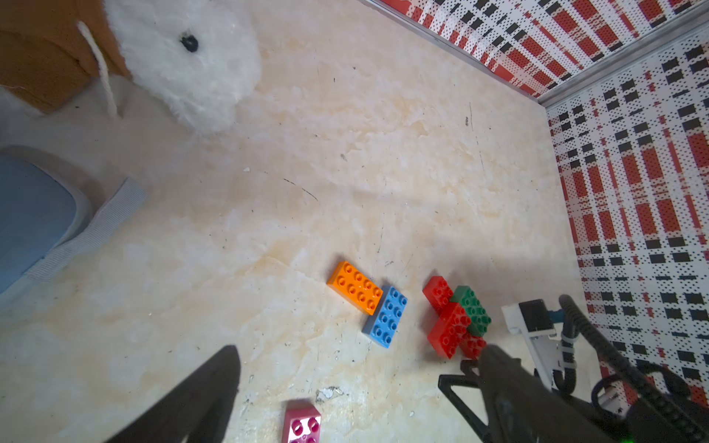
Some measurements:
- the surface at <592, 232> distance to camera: 65.1 cm
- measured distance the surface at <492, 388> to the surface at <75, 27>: 32.4 cm
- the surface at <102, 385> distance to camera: 19.4 cm
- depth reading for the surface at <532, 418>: 6.7 cm
